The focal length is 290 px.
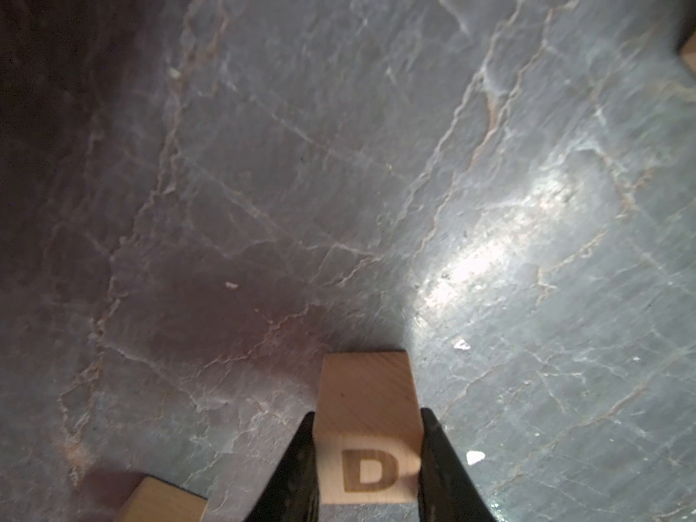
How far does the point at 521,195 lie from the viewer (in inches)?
3.13

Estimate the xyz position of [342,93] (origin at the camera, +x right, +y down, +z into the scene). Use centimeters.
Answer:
(-0.1, -3.8, 7.2)

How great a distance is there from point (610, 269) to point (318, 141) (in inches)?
3.82

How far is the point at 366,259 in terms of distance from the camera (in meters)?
0.090

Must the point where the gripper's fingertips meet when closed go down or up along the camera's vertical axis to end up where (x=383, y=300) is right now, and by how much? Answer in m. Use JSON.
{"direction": "up", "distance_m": 0.038}

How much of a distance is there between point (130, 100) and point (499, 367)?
0.135m

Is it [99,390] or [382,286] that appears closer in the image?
[382,286]

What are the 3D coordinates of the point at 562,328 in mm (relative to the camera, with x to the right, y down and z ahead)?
(75, 22, 97)

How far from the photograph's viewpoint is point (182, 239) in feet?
0.294

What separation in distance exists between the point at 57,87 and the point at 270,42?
5.3 centimetres

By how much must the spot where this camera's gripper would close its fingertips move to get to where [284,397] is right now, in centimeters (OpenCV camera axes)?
(-3.1, -0.1, 1.9)

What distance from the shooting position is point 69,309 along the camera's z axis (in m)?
0.101

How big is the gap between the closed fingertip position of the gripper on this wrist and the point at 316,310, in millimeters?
38

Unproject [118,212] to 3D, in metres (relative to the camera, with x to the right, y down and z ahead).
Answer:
(-0.064, -0.013, 0.087)

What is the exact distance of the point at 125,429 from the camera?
0.124 metres

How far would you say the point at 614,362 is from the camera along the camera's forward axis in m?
0.102

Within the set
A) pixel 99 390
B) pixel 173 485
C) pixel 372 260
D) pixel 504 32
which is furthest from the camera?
pixel 173 485

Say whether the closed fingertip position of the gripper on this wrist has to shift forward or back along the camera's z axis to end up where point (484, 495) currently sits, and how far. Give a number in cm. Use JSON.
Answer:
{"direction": "forward", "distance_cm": 4.1}

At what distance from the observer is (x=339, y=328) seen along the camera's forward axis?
0.100 meters

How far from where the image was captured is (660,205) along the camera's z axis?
0.079 m

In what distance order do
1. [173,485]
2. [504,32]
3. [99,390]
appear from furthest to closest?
[173,485] → [99,390] → [504,32]

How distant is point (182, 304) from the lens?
9.9 centimetres

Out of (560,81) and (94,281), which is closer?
(560,81)

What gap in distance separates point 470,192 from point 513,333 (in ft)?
0.168

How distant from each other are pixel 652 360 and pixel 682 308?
22 mm

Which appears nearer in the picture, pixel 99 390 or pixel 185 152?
pixel 185 152

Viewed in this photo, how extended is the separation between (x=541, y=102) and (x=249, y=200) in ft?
0.264
